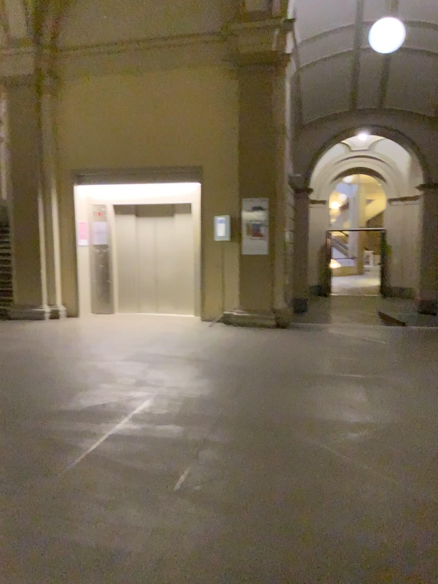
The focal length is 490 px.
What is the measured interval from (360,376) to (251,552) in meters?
3.01

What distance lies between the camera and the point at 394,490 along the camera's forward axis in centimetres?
269

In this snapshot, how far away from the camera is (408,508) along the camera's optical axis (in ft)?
8.20

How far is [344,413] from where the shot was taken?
3885 mm

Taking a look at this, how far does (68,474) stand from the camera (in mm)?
2863

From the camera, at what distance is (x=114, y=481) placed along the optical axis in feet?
9.12

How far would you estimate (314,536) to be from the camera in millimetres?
2279

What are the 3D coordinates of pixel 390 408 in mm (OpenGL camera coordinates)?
(1411, -1007, -3992)

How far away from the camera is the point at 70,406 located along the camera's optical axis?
13.2ft

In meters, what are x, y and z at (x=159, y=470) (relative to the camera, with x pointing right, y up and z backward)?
(-0.35, -1.11, -2.92)

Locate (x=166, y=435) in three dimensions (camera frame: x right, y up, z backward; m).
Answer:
(-0.36, -1.06, -3.43)

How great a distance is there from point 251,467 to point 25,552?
4.33ft

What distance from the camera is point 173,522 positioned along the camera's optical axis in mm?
2385

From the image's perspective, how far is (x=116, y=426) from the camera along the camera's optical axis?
360 centimetres

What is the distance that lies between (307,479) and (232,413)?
3.81 feet
